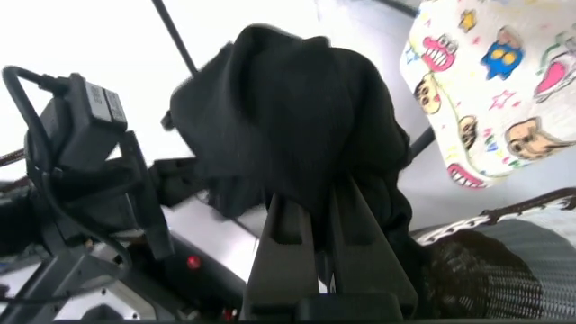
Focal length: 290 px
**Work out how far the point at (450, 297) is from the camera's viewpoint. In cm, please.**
81.6 centimetres.

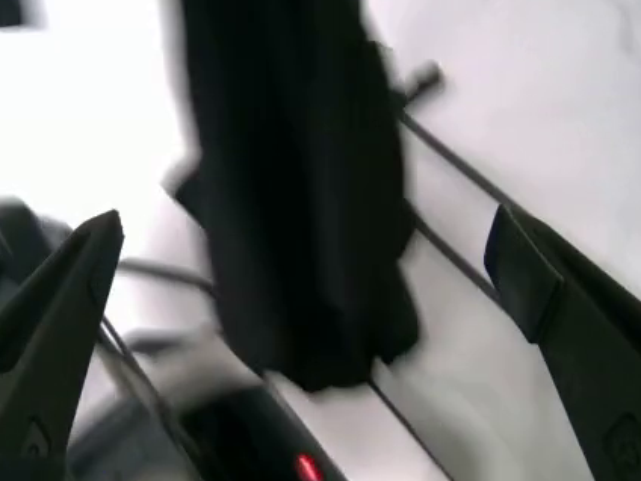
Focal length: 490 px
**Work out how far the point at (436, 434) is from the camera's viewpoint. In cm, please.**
79.9 centimetres.

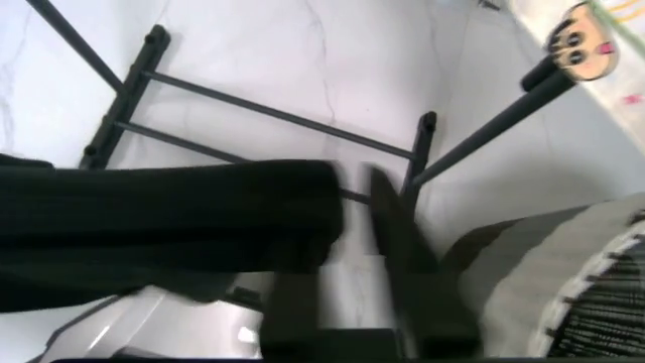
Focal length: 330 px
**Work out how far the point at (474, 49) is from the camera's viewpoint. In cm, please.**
90.9 centimetres.

